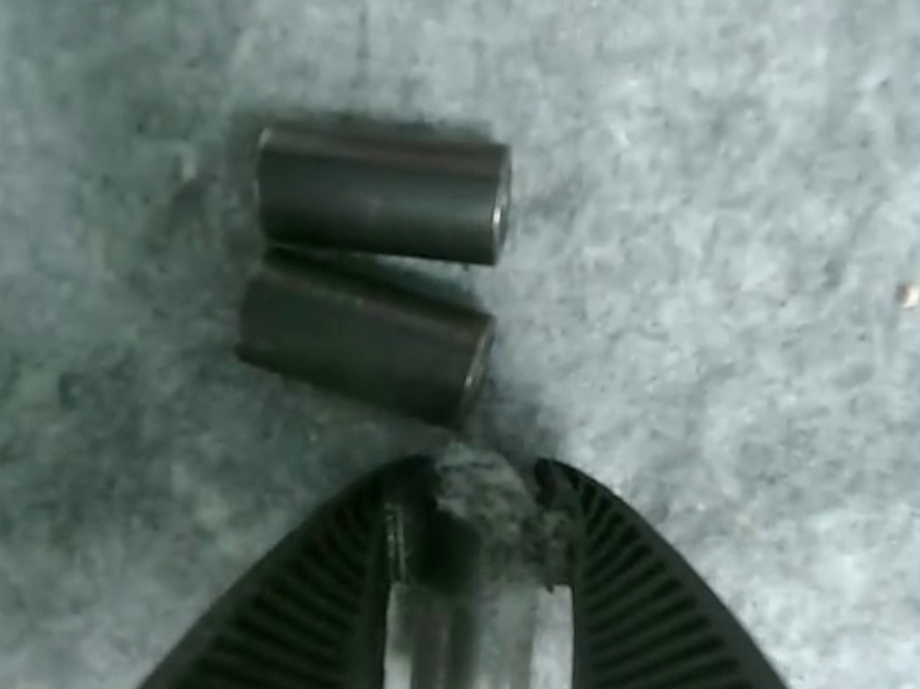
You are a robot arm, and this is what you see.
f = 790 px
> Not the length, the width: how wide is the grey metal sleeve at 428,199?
1.5 cm
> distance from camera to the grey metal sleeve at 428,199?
10.4 cm
